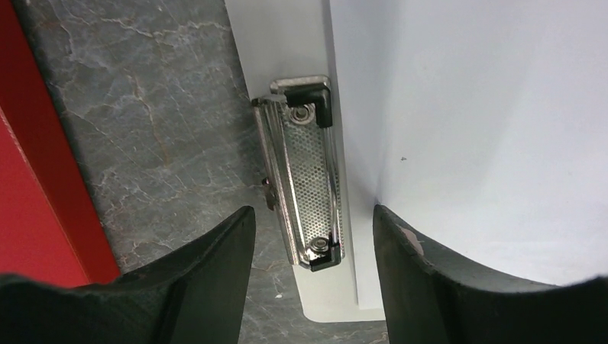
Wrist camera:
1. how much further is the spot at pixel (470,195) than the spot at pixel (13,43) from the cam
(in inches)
1.2 inches
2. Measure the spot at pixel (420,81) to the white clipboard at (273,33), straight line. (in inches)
2.1 inches
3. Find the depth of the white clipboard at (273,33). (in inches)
4.4 inches
